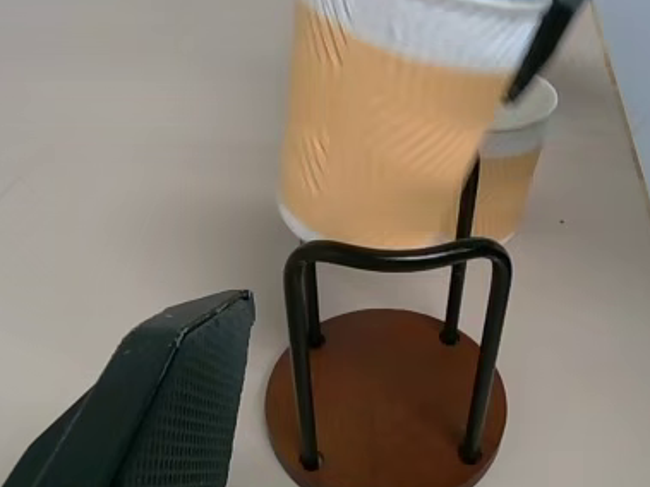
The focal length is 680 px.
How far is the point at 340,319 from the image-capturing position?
324 millimetres

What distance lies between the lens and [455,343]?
12.17 inches

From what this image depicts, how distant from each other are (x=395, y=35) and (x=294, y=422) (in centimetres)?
16.7

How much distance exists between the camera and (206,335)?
0.277 ft

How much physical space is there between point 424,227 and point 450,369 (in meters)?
0.10

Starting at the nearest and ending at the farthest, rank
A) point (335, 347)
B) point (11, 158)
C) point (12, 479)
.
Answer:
1. point (12, 479)
2. point (335, 347)
3. point (11, 158)

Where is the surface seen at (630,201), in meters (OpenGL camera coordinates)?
(0.186, 0.026, -0.397)

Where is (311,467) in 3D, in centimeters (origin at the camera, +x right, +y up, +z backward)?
(-0.5, -8.7, -26.0)

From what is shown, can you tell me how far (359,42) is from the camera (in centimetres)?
18.7

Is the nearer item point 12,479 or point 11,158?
point 12,479

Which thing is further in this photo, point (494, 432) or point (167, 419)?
point (494, 432)

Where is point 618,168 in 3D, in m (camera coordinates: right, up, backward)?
(0.188, 0.048, -0.420)

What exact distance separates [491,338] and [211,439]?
156 mm

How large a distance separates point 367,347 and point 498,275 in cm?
11.6

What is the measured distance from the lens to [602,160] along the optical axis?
429 mm

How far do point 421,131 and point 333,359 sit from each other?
0.455 ft

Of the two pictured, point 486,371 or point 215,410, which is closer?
point 215,410

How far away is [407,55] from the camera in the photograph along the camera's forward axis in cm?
18.3

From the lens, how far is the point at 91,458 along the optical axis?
63 millimetres

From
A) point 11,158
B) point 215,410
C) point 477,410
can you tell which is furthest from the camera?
point 11,158

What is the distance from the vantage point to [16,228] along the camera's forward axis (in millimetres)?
397

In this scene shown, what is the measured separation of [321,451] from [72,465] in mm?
217

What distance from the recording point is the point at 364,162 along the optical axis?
0.21 meters
